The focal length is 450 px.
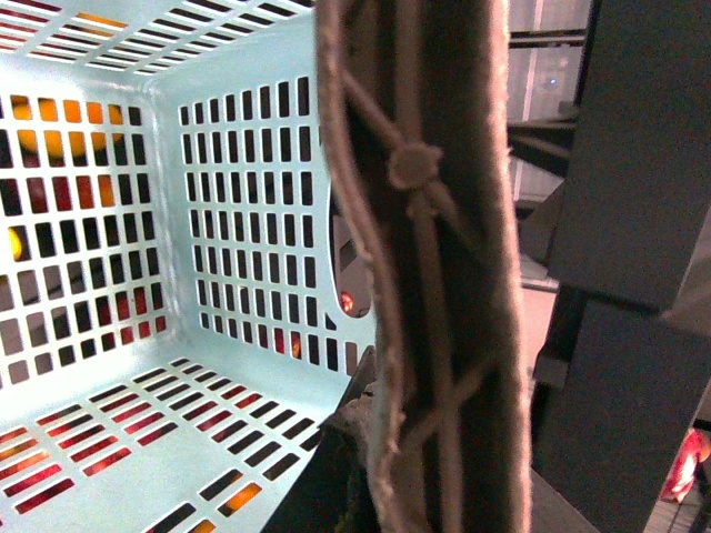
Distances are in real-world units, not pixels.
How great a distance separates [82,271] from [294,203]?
0.152 m

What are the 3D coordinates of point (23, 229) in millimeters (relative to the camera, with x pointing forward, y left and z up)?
(267, 201, 26)

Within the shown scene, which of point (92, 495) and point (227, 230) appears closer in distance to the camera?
point (92, 495)

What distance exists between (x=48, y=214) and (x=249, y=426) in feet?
0.601

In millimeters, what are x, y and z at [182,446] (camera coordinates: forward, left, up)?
(260, 101, -103)

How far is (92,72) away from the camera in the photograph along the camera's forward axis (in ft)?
0.909

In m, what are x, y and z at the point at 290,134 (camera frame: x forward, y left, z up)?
(0.277, 0.040, 0.086)

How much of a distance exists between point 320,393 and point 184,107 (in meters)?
0.221

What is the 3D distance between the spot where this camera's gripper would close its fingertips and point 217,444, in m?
0.202

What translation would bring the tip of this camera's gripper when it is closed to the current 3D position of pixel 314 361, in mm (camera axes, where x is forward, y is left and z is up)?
(202, 36, -40)

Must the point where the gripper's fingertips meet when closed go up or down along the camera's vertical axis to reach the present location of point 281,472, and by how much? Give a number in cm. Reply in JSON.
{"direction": "down", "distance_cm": 8.9}

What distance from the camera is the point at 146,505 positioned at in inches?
8.78

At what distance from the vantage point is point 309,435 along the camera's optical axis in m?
0.271

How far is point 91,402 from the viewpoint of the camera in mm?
295

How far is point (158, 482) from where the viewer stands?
23.6 centimetres

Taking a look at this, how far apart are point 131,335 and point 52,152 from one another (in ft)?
0.449

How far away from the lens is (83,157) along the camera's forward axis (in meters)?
0.288

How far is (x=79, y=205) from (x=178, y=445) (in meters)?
0.168

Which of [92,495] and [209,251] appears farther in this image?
[209,251]

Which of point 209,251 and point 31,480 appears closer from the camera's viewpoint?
point 31,480

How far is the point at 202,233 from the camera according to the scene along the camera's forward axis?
12.99 inches

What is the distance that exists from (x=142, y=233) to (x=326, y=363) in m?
0.165

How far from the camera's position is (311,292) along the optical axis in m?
0.295

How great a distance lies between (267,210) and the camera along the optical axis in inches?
11.73
